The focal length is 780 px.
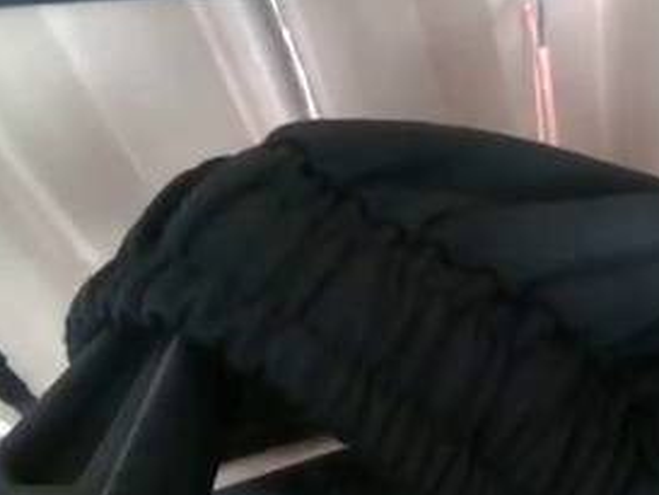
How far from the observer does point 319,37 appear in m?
0.706

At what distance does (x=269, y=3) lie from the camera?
0.686 metres

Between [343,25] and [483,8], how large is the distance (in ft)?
0.409

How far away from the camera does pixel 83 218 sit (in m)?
0.962

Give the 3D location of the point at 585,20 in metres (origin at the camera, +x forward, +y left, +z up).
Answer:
(0.625, -0.212, 0.190)

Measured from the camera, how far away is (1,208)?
3.184 ft

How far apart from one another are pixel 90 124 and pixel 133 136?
4.2cm

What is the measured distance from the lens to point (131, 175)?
34.93 inches

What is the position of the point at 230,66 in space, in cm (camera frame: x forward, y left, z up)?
(74.7, 8.4, 16.4)

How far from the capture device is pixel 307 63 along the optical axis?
732mm

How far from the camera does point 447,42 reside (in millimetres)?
675

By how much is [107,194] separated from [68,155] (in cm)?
6.0

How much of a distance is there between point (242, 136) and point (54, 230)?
304 mm

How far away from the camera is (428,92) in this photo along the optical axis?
723mm

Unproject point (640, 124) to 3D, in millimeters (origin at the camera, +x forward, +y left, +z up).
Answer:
(688, -289, 116)

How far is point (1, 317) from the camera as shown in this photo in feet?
3.808
